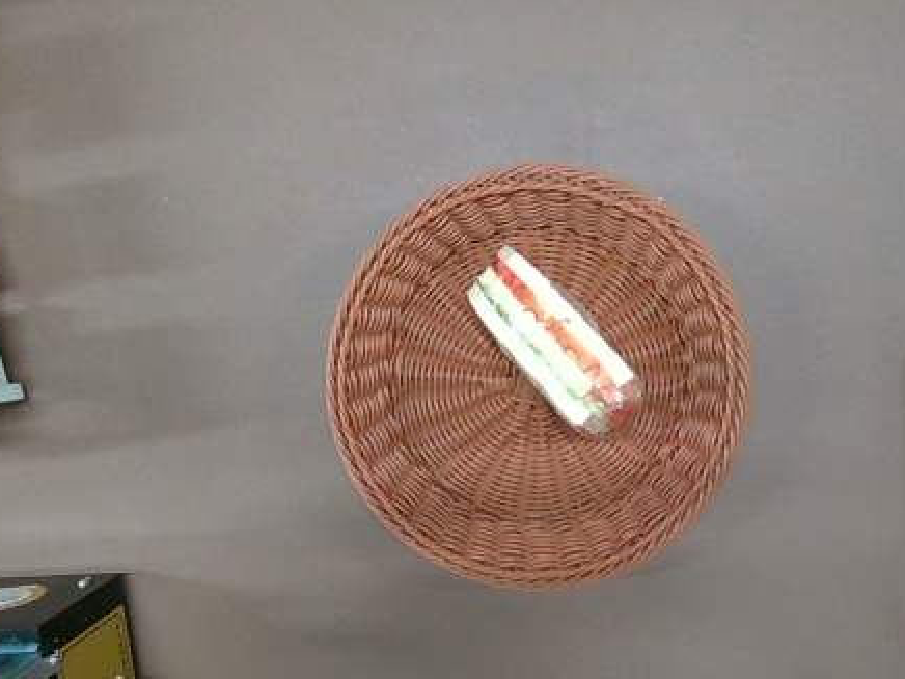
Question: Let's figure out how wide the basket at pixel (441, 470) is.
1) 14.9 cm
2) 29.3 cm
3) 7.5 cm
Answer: 2

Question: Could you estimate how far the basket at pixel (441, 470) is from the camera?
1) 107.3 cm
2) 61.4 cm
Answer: 2

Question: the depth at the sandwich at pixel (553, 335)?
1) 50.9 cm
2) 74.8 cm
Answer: 1

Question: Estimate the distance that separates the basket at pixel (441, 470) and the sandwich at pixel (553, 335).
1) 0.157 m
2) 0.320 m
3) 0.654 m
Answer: 1

